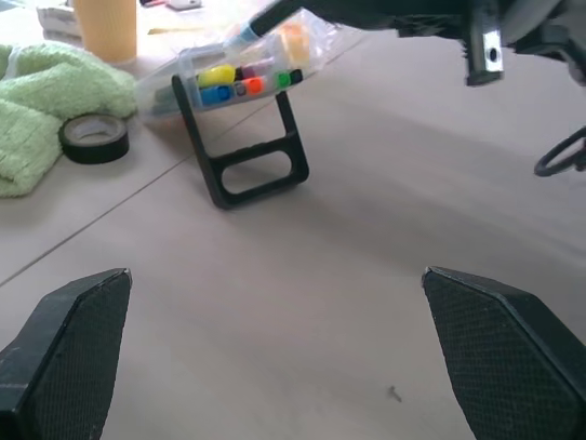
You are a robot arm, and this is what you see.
To fit around the black tape roll, the fingers should spread 4.9 cm.
